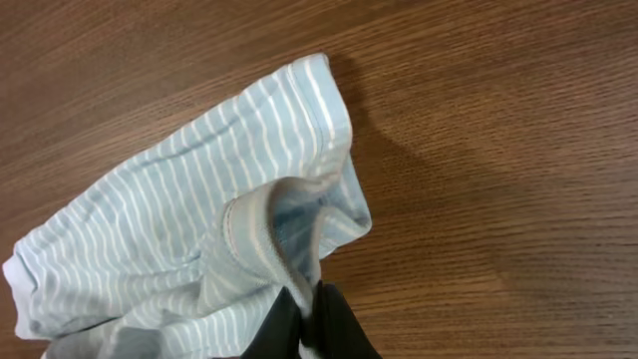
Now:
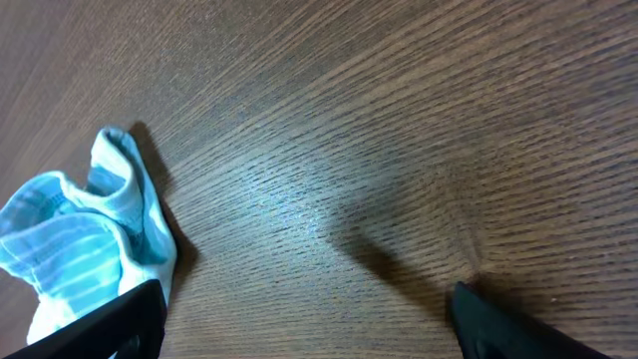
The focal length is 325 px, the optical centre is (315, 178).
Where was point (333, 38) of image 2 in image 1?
out of view
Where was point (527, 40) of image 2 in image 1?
out of view
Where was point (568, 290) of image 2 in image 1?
out of view
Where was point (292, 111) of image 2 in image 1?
out of view
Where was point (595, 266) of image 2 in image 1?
out of view
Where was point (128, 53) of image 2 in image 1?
out of view
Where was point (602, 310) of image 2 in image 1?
out of view
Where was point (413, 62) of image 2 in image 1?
out of view
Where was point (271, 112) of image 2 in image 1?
out of view
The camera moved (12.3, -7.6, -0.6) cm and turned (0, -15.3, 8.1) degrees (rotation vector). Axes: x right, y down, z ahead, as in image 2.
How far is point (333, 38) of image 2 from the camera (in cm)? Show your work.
In image 1: out of view, so can't triangulate
Depth by eye ≈ 11.0 cm
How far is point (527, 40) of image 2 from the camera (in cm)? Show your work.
In image 1: out of view, so can't triangulate
Depth by eye ≈ 8.1 cm
